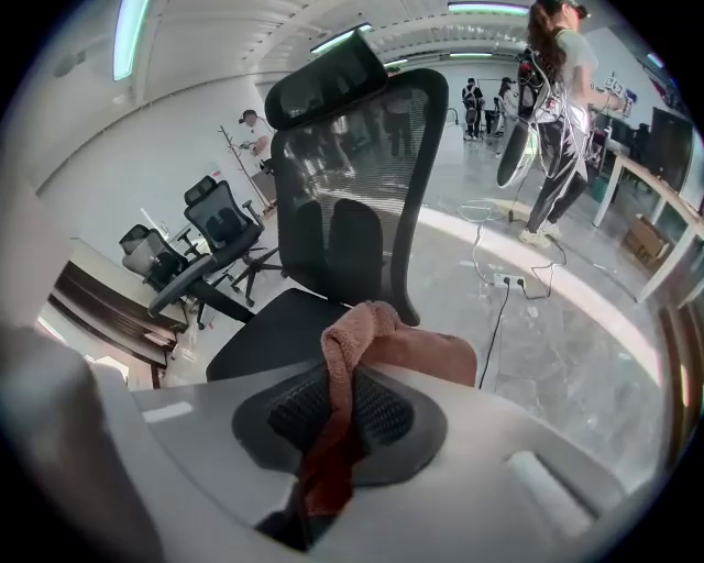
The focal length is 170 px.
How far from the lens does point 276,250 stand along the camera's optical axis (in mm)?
1634

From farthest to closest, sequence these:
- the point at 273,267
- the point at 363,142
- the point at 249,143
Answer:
the point at 249,143 → the point at 273,267 → the point at 363,142

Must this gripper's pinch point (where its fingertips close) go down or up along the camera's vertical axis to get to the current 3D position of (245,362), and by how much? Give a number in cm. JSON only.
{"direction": "down", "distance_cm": 21.3}

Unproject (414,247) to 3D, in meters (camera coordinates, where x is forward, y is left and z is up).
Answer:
(1.189, -0.495, 0.219)

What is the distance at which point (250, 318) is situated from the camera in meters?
0.57

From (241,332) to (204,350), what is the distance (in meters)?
1.22

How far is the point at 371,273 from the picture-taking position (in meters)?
0.38

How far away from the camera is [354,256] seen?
39.2 centimetres

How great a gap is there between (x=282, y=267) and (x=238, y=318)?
3.078 feet

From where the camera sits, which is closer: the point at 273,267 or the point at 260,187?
the point at 273,267

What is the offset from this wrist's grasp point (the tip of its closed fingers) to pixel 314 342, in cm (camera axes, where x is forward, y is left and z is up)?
(33.2, 8.8, -12.9)

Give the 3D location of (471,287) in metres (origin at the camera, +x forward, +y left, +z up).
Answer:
(0.839, -0.717, -0.061)

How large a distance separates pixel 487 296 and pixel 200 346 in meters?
2.29

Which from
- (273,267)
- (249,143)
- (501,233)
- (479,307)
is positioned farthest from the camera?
(249,143)

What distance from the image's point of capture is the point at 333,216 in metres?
0.39

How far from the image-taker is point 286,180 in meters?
0.45

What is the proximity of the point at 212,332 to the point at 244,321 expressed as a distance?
1189 millimetres

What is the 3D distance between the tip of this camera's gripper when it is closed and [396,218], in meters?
0.27

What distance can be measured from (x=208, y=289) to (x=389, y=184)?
1.890 feet

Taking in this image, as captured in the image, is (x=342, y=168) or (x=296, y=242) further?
(x=296, y=242)

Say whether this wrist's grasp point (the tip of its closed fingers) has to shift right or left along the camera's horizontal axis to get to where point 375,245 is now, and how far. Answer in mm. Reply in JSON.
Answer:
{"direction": "right", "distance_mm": 65}

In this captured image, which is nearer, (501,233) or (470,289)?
(470,289)

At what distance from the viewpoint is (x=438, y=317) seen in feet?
2.64

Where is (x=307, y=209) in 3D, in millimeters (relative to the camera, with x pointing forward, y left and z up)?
(433, 112, 187)

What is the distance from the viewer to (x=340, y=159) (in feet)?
1.07

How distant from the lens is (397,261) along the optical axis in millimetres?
328

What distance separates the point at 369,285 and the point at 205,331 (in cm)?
179.8
